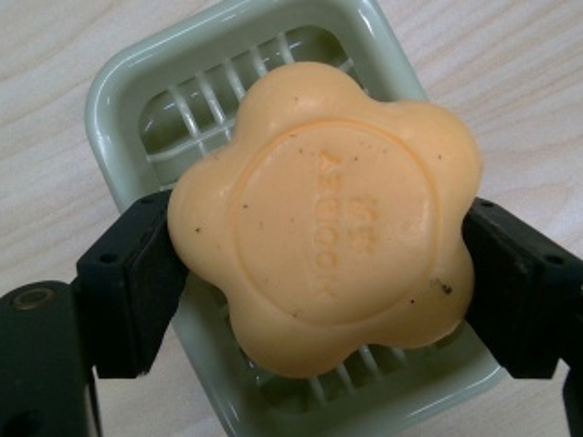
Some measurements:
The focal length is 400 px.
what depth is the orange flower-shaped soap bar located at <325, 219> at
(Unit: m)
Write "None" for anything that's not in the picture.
0.074 meters
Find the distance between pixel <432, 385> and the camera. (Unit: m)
0.102 meters
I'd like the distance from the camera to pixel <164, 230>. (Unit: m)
0.083 meters
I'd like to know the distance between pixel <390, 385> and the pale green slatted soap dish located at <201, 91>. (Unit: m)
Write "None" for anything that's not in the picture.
0.099 meters
